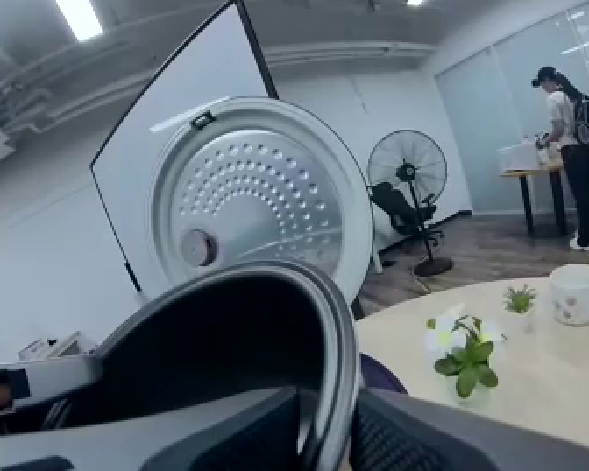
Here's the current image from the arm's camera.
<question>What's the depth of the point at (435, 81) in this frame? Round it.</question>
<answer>It's 141 inches away.</answer>
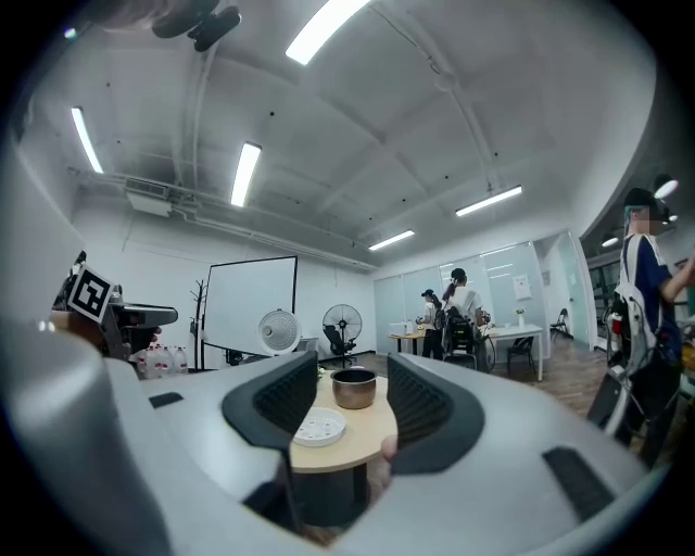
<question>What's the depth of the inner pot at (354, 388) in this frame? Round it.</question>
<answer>It's 25 inches away.</answer>
